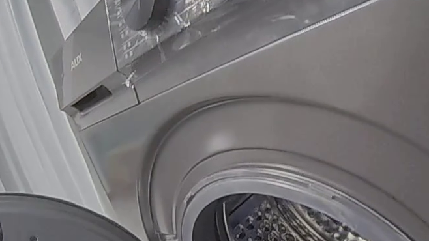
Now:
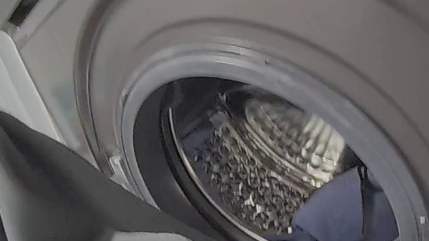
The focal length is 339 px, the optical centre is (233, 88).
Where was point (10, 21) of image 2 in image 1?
[74, 106]
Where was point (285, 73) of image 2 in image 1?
[347, 206]
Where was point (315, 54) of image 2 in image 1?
[374, 193]
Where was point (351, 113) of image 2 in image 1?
[400, 239]
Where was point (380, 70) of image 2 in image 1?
out of view
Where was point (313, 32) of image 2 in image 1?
[375, 177]
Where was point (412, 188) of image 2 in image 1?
out of view
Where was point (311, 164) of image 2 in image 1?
out of view
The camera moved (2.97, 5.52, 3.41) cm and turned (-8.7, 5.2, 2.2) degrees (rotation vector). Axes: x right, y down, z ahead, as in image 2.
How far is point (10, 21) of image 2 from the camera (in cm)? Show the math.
Match in image 1: (74, 106)
Lens distortion: too large to triangulate
Depth ~ 39.1 cm
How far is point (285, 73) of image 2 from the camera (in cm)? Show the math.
Match in image 1: (347, 206)
Lens distortion: too large to triangulate
Depth ~ 21.1 cm
